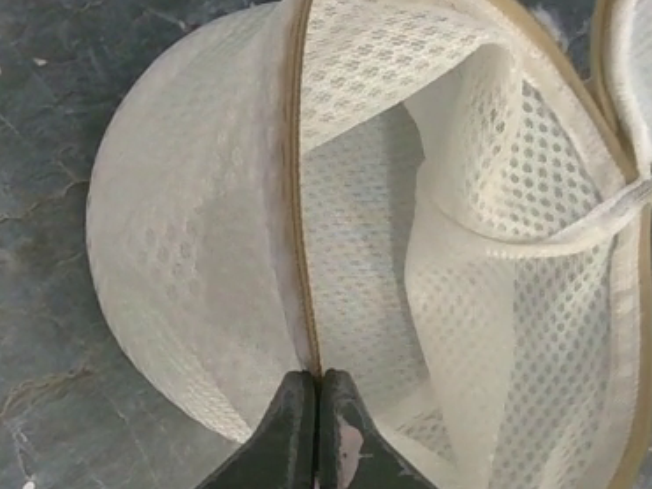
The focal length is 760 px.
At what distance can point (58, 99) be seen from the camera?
247 mm

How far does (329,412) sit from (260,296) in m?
0.044

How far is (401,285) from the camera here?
10.84 inches

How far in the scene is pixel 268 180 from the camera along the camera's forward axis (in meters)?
0.147

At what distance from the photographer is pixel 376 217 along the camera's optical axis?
0.905 feet

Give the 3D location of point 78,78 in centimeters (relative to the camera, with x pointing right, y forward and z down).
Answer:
(-8.0, 24.9, -5.3)

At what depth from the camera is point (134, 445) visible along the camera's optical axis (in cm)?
25.4

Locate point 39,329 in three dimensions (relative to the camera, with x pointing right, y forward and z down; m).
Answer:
(-0.092, 0.242, 0.028)

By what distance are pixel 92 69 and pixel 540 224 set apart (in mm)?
151

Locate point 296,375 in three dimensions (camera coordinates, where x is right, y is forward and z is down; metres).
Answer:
(-0.005, 0.137, 0.024)

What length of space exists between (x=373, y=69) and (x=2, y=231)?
13.0cm

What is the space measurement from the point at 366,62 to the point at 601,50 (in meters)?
0.069

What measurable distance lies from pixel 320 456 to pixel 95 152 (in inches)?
7.02

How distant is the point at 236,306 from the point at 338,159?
0.389 feet

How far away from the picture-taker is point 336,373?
13.9cm

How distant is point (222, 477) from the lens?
0.091 m

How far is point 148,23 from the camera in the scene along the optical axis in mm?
259

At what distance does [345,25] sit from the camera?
0.178 m
